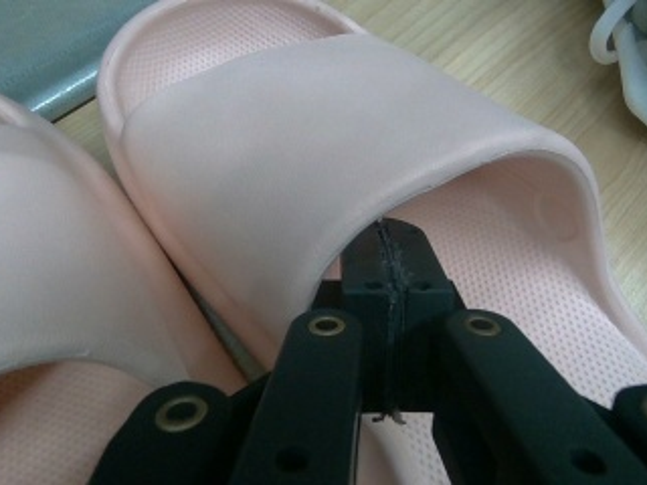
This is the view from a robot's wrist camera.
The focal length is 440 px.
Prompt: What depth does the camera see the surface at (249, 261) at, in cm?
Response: 9.9 cm

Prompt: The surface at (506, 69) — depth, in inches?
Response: 7.8 in

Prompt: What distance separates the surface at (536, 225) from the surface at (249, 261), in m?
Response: 0.096 m

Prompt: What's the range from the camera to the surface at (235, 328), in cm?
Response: 12.0 cm

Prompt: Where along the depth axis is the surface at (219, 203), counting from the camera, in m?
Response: 0.109 m

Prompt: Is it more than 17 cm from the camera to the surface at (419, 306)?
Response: no

